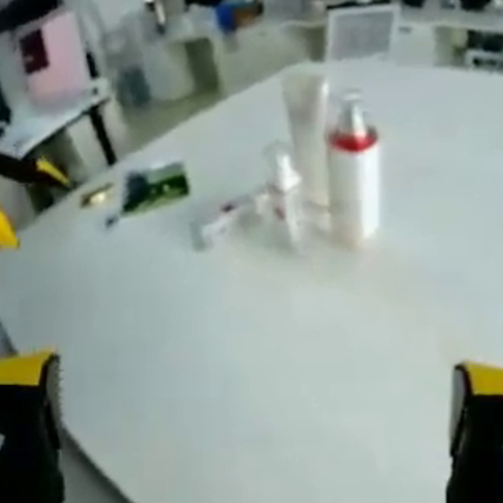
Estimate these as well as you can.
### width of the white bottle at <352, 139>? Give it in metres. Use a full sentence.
The span of the white bottle at <352, 139> from edge to edge is 0.049 metres.

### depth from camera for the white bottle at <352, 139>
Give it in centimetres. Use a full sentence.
The z-distance from the camera to the white bottle at <352, 139> is 31.0 centimetres.

